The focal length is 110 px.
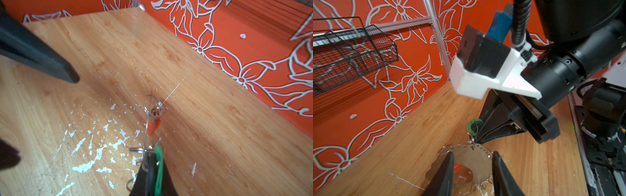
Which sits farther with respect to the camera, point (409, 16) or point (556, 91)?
point (409, 16)

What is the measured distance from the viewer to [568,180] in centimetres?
25.1

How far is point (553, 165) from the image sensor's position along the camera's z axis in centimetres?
27.9

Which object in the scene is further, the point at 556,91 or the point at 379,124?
the point at 379,124

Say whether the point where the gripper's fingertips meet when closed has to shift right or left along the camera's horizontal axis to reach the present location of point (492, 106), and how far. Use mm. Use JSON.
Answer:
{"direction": "right", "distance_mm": 29}

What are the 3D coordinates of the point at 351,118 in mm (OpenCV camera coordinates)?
(-486, 88, 442)

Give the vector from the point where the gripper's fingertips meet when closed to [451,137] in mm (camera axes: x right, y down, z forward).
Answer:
(-75, 102, 329)

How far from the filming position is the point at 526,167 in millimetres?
291

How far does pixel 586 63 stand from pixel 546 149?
28.1 centimetres

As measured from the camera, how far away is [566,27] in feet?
0.33

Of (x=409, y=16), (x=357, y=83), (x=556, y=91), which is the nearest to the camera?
(x=556, y=91)

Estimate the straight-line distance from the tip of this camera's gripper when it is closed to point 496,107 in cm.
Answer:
6.7

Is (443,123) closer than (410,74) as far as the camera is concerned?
Yes

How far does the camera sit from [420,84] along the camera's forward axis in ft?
2.31

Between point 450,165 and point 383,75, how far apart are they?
0.61 m

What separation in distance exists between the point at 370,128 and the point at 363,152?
9.5 cm

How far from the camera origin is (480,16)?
0.60 meters

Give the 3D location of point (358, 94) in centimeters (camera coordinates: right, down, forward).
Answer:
(-47.1, 0.2, 45.6)

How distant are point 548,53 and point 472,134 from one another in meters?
0.14

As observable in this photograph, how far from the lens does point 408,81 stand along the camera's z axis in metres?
0.63

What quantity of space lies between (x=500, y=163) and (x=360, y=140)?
649 millimetres

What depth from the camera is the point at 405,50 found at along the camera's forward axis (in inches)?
23.66

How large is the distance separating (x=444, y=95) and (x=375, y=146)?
15.24 inches

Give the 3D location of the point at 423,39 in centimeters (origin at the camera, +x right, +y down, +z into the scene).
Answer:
(-30.1, -32.3, 68.6)

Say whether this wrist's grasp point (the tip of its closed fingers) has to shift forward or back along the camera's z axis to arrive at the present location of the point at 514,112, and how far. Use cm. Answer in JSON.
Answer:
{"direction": "forward", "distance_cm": 2.8}

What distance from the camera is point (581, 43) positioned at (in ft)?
0.37

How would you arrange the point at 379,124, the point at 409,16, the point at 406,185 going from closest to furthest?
the point at 406,185, the point at 379,124, the point at 409,16
